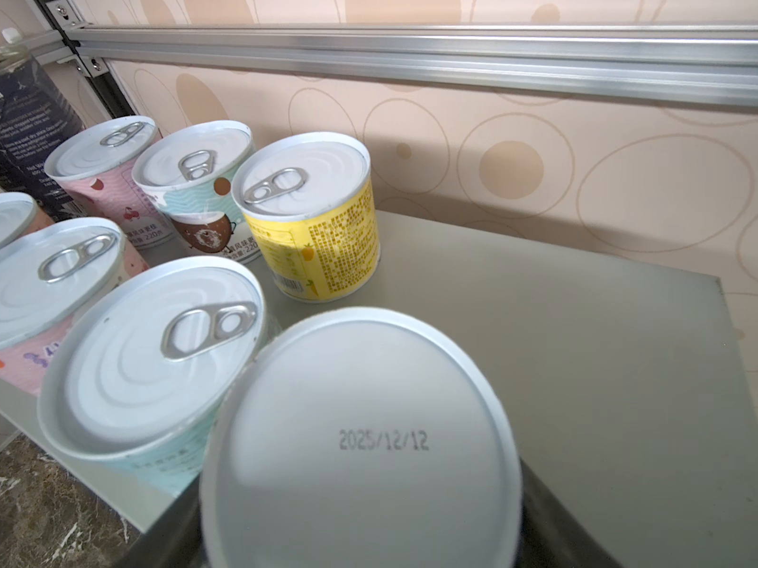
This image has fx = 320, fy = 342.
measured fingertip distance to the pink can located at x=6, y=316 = 0.153 metres
